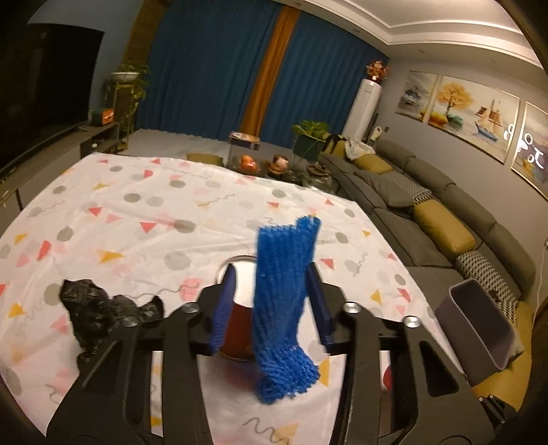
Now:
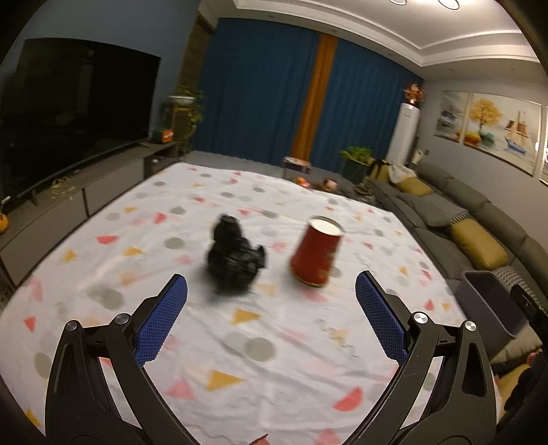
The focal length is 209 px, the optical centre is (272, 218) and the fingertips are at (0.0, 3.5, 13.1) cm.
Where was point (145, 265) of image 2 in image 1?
[27, 332]
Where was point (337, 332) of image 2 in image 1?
[281, 432]
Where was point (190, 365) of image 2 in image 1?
out of view
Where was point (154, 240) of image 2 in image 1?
[34, 291]
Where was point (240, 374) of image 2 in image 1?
out of view
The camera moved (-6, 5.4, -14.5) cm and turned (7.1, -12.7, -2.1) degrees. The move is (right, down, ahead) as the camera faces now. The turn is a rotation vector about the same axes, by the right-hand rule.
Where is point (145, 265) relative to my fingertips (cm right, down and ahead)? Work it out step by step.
Same point in image 1: (27, 332)
Lens distortion: too large to triangulate
Depth ≈ 24.5 cm
Right of the camera ≈ -17.6 cm
Down from the camera ≈ 6.5 cm
Offset = (right, down, depth) − fingertips = (-17.6, 6.5, 24.5) − (0.0, 3.5, 13.1) = (-17.6, 3.0, 11.4) cm
Between the fingers? no
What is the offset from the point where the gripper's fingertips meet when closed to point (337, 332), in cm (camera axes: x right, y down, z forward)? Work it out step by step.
Same point in image 1: (281, 432)
Lens distortion: too large to triangulate
Depth ≈ 22.4 cm
Right of the camera ≈ 8.1 cm
Down from the camera ≈ 14.3 cm
Offset = (right, down, depth) − fingertips = (8.1, 14.3, 22.4) − (0.0, 3.5, 13.1) = (8.1, 10.8, 9.3) cm
Between the fingers? no
